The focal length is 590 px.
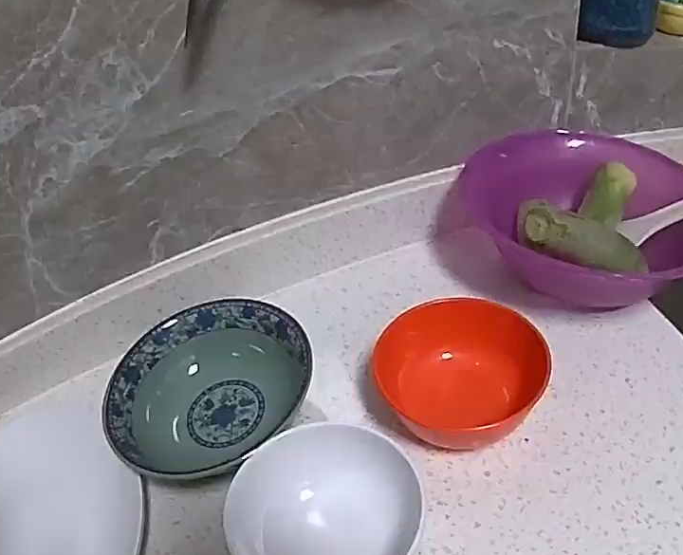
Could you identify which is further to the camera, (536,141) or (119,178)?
(536,141)

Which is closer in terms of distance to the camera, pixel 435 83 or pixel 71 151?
pixel 71 151

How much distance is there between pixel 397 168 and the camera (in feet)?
1.620

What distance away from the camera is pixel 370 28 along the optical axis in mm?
408

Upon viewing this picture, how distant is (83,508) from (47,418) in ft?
0.339

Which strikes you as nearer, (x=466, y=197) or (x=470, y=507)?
(x=470, y=507)

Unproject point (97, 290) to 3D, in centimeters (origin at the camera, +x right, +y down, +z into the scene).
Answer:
(-20.1, 0.0, 45.1)

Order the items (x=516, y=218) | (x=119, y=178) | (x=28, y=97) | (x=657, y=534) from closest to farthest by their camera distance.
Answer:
1. (x=657, y=534)
2. (x=28, y=97)
3. (x=119, y=178)
4. (x=516, y=218)

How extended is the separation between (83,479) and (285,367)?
176mm

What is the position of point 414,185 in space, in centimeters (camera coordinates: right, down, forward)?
(6.0, -8.1, 50.1)

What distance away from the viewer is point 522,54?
459 millimetres

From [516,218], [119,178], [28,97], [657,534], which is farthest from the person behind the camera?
[516,218]

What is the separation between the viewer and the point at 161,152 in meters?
0.410

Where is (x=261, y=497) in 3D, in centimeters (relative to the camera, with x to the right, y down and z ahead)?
(-5.2, 13.1, 33.5)

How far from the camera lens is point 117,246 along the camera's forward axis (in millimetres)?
439

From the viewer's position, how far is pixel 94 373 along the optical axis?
470 millimetres

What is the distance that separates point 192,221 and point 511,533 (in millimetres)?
329

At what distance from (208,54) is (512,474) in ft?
1.147

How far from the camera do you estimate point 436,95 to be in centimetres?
46.1

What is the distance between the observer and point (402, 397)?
0.381 metres

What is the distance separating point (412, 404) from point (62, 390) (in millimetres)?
308

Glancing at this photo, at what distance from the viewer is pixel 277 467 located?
1.115ft

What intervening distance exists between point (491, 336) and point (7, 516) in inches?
15.53
